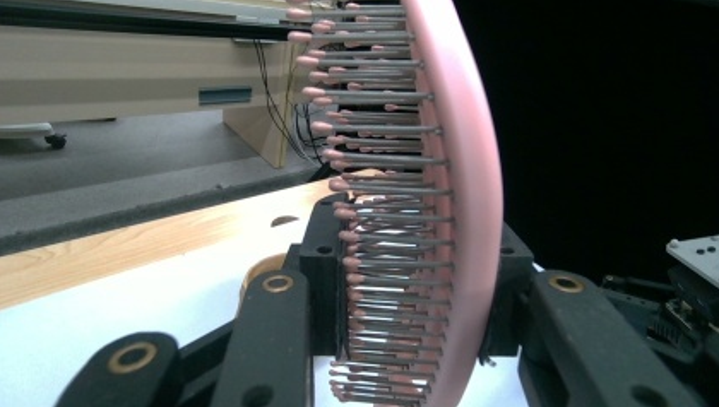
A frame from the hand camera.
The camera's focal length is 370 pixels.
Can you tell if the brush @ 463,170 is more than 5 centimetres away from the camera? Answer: yes
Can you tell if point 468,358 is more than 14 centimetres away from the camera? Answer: no
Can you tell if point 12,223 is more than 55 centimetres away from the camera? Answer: yes
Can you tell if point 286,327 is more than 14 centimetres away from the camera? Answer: no
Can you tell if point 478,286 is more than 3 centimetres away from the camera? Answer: yes
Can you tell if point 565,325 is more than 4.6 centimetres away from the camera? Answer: yes
